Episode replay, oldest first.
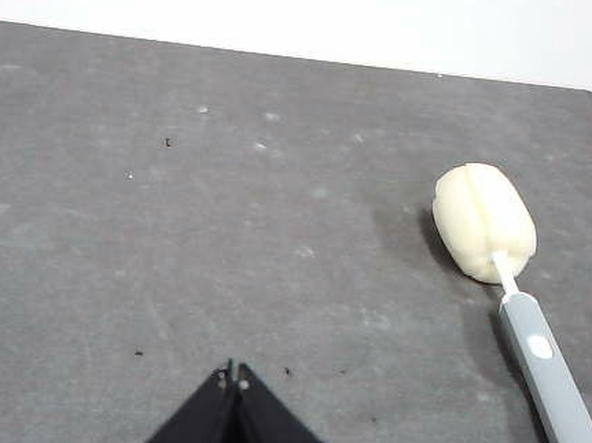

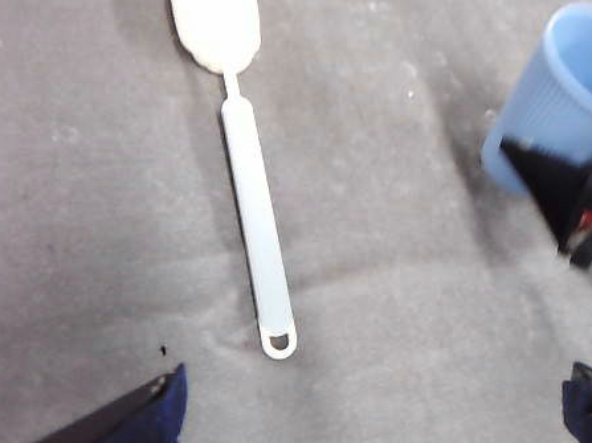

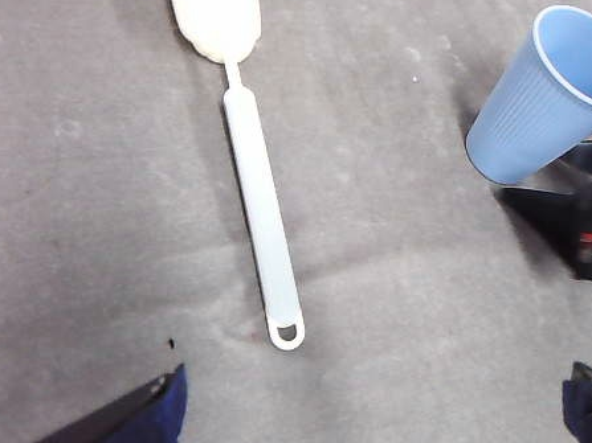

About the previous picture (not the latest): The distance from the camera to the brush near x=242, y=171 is 36.1 centimeters.
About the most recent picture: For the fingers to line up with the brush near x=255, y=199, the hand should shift 7.1 centimeters to the left.
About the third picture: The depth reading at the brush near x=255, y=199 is 35.1 centimeters.
